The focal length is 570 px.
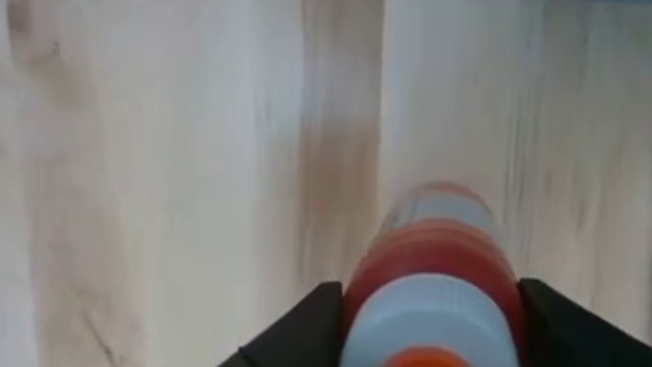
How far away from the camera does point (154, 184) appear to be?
21.1 centimetres

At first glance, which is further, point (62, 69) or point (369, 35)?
point (62, 69)

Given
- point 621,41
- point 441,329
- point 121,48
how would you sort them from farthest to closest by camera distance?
point 121,48
point 621,41
point 441,329

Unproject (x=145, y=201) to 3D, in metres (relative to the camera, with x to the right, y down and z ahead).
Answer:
(-0.065, 0.007, 0.213)

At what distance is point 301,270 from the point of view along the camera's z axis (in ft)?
0.679

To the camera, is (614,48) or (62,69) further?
(62,69)

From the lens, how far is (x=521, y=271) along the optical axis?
19.1 cm

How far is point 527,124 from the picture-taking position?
0.602 ft

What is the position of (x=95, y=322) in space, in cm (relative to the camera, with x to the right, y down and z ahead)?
(-8.8, 5.4, 22.5)

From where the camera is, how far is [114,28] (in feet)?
0.671

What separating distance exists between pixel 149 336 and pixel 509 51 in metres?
0.168

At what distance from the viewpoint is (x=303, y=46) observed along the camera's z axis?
0.636 ft

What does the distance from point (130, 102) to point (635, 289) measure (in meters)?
0.188

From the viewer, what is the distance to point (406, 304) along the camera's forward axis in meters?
0.080

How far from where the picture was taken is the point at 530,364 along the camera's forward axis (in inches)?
3.49

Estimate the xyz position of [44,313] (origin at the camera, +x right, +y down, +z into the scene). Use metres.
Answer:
(-0.108, 0.051, 0.229)

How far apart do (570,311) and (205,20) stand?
0.157 metres

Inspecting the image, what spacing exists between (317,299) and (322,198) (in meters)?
0.106

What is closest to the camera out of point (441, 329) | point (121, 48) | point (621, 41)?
point (441, 329)

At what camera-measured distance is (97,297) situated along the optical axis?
0.733 feet

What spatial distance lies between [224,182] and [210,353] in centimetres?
6.7

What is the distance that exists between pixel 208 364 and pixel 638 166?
172mm
